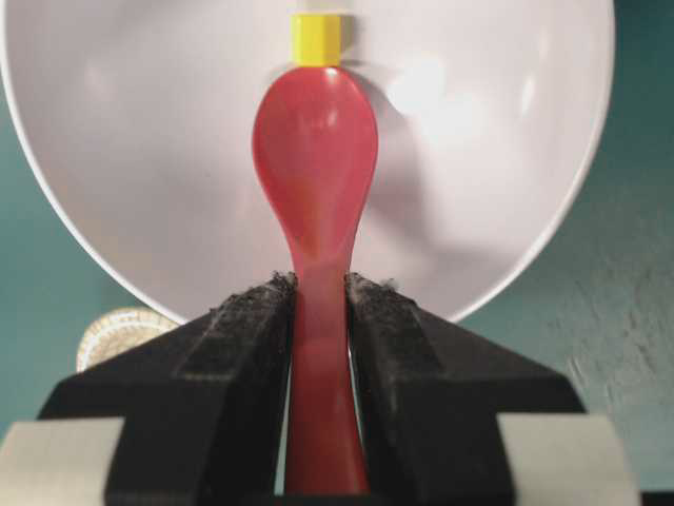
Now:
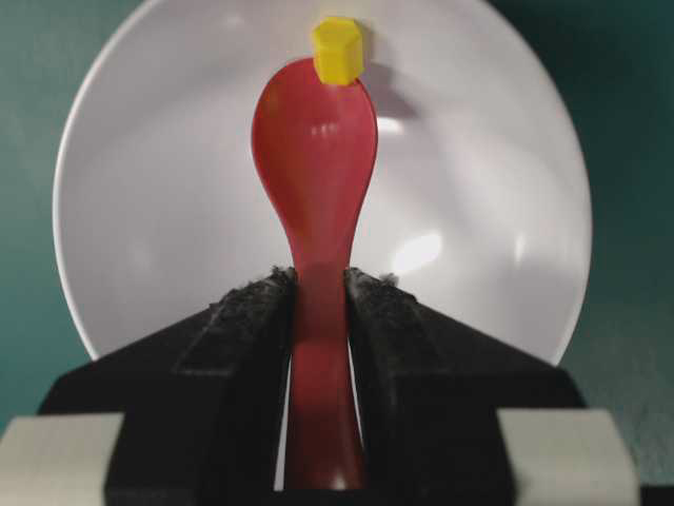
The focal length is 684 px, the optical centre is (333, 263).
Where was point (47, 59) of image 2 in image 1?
out of view
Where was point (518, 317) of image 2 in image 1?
[516, 171]
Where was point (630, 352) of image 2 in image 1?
[636, 212]
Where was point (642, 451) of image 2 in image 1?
[641, 317]
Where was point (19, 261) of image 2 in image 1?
out of view
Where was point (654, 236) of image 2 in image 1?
out of view
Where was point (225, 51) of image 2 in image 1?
out of view
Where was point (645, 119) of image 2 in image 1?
out of view
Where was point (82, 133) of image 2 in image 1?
out of view
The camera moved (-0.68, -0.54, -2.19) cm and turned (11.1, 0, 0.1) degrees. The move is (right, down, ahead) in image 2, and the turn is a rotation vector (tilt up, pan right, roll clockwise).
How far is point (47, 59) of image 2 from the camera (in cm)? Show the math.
Match in image 1: out of view, so can't triangulate
Depth ≈ 27.5 cm
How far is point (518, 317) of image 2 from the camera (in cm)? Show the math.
Match in image 1: (516, 171)
Lens distortion: small
Without the rotation = (516, 171) rotated by (-11.1, 0, -0.1) degrees = (515, 304)
Parallax in y = 304 − 317 = -13 px
Pixels from centre = 304 − 263 = 41 px
Depth = (focal length × move down − pixels from centre × move ahead) ÷ parallax = (684 × (-0.54) − 41 × (-2.19)) ÷ (-13) = (-369.36 − (-89.79)) ÷ (-13) = -279.57 ÷ (-13) = 21.5 cm
